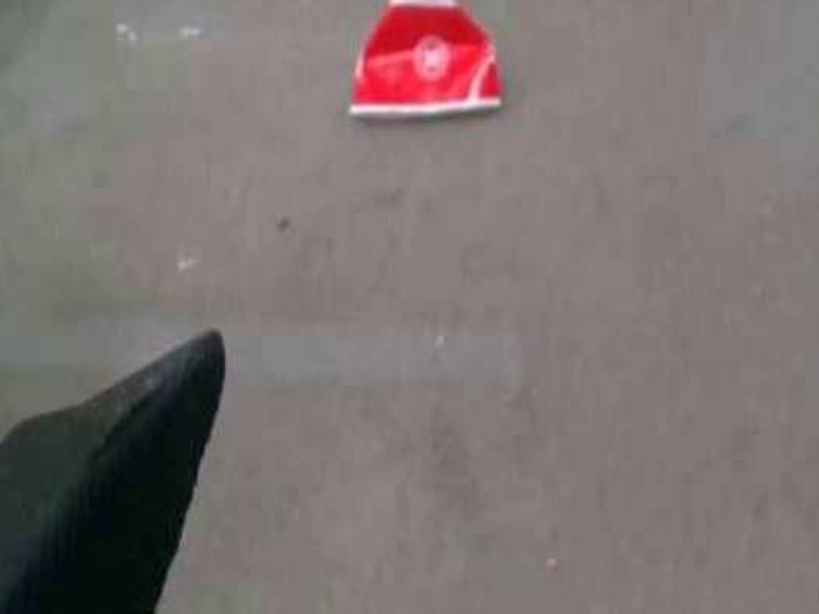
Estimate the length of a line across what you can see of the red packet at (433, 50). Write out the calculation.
Actual size ~ 15.0 cm
Edge pixels: (360, 50), (495, 50)
Apparent size = 495 - 360 = 135 px
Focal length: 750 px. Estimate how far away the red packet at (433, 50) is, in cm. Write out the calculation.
Depth = focal length * actual size / apparent size = 750 * 15.0 / 135 = 83.3 cm
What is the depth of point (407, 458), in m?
0.55
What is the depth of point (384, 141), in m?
0.79
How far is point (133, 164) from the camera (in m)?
0.80
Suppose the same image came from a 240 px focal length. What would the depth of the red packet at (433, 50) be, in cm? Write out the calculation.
Depth = focal length * actual size / apparent size = 240 * 15.0 / 135 = 26.7 cm
